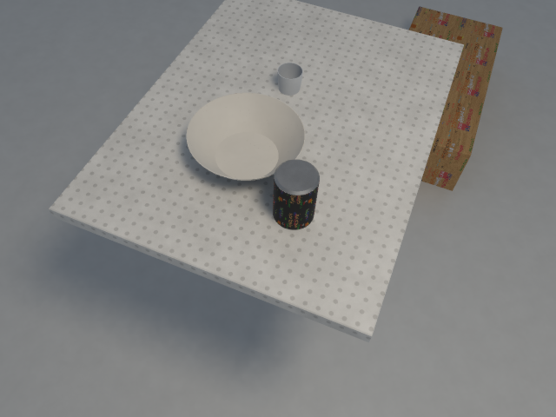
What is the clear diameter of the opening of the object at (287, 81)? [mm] 51
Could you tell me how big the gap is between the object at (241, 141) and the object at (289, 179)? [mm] 15
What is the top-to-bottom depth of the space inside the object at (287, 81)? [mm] 43
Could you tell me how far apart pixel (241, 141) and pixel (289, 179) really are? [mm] 228
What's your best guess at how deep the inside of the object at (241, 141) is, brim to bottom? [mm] 61
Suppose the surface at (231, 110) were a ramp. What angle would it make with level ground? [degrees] 53
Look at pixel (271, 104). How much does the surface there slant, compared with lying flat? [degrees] 55
